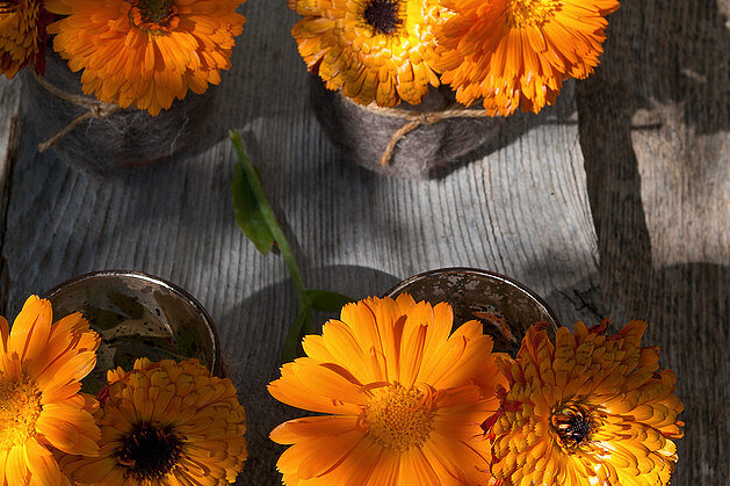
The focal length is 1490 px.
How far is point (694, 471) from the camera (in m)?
0.53
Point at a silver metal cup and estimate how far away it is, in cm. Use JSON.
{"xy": [63, 84], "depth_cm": 45.8}
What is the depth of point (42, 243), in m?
0.51
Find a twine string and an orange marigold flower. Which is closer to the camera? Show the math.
Twine string: pixel (421, 123), depth ≈ 47.5 cm
Orange marigold flower: pixel (390, 418), depth ≈ 39.7 cm
Depths: 39.7 < 47.5
Answer: orange marigold flower
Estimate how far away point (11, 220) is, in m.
0.51
